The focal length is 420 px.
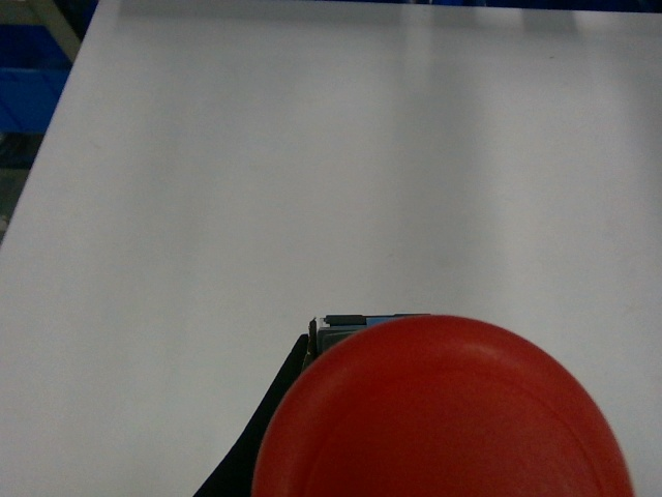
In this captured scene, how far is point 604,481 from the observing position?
0.202 ft

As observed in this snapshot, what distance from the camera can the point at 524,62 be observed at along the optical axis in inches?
16.27

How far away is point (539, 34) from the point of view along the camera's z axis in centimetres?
42.9

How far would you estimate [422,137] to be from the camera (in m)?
0.377

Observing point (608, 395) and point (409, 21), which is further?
point (409, 21)

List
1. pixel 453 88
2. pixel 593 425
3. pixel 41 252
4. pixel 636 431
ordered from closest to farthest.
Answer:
1. pixel 593 425
2. pixel 636 431
3. pixel 41 252
4. pixel 453 88

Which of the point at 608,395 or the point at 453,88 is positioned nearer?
the point at 608,395

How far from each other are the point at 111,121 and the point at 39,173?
76 millimetres

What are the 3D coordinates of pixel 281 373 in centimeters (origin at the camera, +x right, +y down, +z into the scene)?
(-1.2, 2.5, 9.2)

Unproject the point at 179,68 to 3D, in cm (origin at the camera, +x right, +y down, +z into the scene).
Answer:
(-15.6, -18.9, 41.2)

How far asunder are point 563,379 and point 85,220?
0.373 meters

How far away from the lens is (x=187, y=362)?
0.298 meters

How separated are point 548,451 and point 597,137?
400 millimetres

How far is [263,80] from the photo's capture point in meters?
0.404

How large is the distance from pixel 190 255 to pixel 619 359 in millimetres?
328

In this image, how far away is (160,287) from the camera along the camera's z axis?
0.321 metres

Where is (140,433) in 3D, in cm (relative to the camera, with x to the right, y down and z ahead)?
(-13.2, 11.6, 28.0)

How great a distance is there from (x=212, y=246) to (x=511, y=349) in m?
0.294

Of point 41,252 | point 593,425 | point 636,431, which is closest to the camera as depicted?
point 593,425

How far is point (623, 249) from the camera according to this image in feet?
1.093

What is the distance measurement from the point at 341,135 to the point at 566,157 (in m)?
0.200

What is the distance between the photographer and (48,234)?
1.115 feet
